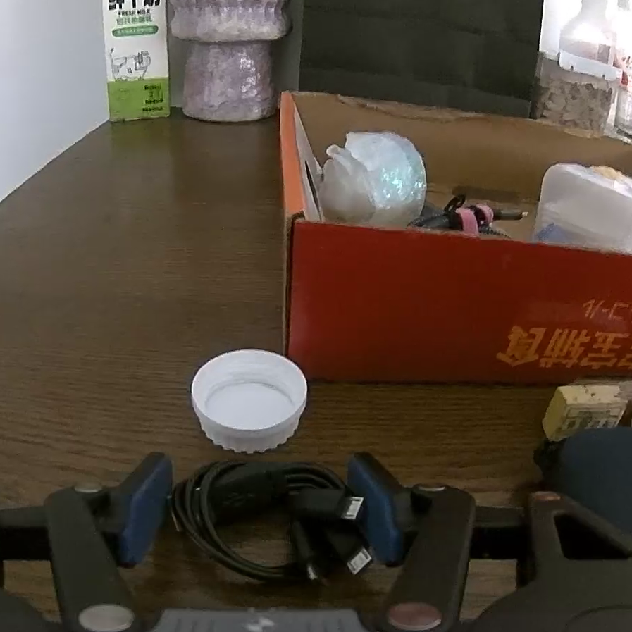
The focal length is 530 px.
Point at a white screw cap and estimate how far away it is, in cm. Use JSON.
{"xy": [249, 409], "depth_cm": 18.0}
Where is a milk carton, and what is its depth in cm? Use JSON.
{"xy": [137, 25], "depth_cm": 49.9}
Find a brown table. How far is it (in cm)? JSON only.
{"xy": [20, 301], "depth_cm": 26.3}
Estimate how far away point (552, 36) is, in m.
0.522
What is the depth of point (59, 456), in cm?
18.1
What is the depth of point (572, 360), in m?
0.197
